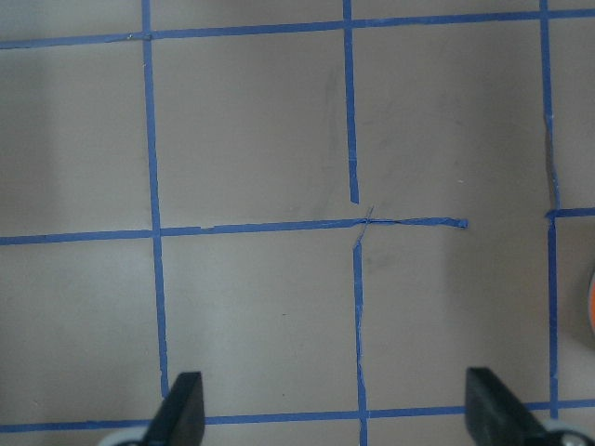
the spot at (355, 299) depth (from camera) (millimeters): 533
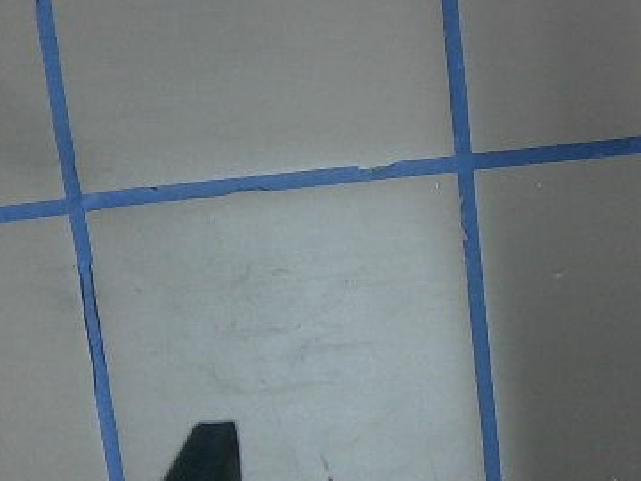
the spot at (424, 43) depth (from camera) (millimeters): 486
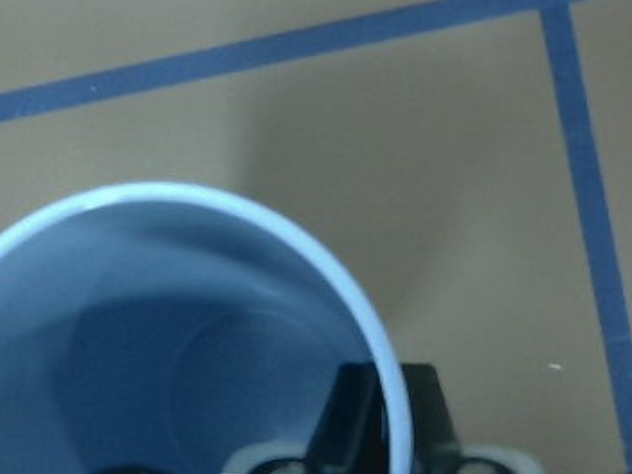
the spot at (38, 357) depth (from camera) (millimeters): 172
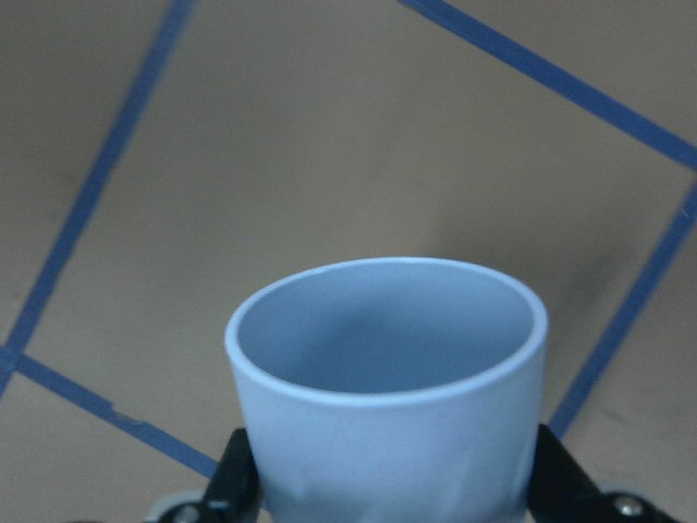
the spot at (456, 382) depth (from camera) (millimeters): 108
